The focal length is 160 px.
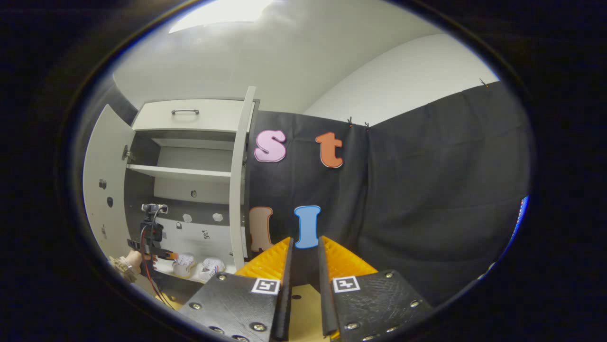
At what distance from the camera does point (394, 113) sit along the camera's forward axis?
0.977 meters

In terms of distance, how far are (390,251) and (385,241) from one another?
7.9 cm

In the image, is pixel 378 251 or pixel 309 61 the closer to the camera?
pixel 378 251

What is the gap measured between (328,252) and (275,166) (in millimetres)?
723

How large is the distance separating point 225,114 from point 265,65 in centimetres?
165.6

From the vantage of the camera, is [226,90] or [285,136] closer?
[285,136]

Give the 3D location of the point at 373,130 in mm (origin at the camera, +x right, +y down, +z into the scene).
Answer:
(519, -385, 1038)

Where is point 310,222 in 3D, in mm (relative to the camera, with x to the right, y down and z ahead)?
(29, 282, 764)

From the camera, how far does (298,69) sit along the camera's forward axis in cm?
154.6

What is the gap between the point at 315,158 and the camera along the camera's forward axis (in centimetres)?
87.6

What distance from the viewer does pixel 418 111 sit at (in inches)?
26.62

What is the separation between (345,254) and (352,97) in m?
1.839

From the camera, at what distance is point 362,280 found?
62mm

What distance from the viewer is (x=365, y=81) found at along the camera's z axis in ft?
4.305

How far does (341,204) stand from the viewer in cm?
85.0

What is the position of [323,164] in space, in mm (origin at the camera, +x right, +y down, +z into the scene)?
(103, -68, 875)

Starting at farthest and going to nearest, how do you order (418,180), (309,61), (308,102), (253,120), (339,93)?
1. (308,102)
2. (339,93)
3. (309,61)
4. (418,180)
5. (253,120)

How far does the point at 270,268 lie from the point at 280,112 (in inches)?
41.45

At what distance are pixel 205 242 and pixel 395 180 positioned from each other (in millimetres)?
1076

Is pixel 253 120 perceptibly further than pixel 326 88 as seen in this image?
No

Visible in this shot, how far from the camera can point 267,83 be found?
5.877 feet

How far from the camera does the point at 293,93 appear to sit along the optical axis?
208.9 cm

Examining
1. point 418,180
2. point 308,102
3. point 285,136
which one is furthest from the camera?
point 308,102
